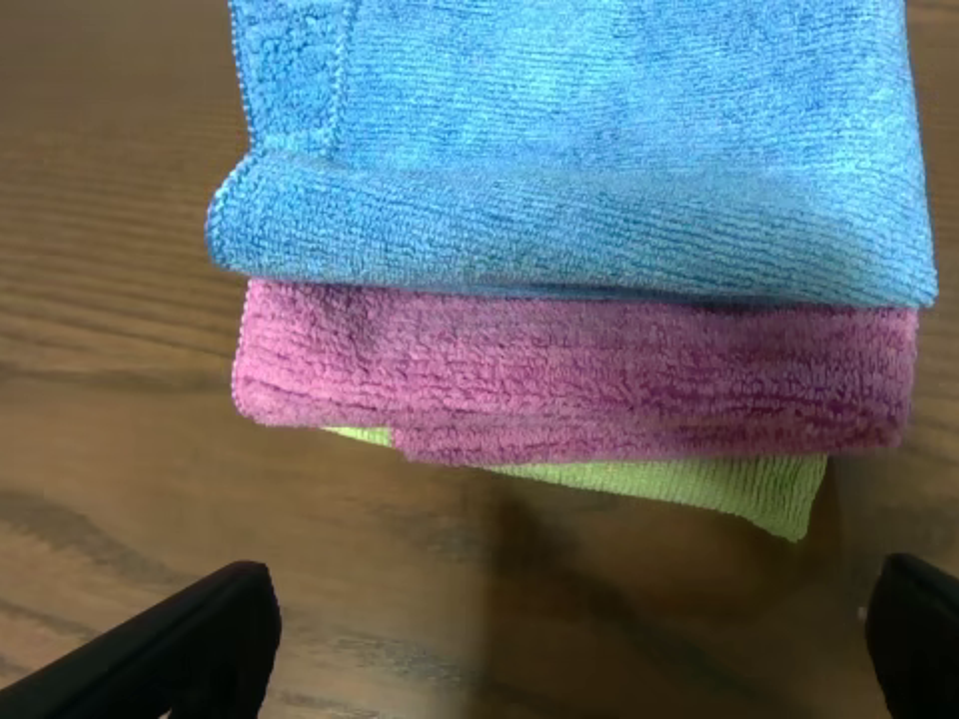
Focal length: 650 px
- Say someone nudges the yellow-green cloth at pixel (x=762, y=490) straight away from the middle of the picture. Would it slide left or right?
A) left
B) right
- B
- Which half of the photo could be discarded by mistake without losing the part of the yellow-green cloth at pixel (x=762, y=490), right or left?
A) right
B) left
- B
